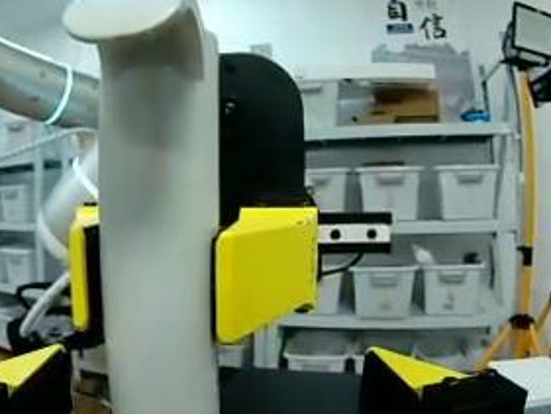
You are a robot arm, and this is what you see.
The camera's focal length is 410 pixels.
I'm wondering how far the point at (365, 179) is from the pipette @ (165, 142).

1.74 m

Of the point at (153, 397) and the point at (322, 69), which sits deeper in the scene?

the point at (322, 69)

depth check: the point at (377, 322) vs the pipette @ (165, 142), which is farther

the point at (377, 322)

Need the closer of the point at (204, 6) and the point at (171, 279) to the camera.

the point at (171, 279)

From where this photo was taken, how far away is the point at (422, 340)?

1.94 m

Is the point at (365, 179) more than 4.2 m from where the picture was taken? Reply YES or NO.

NO

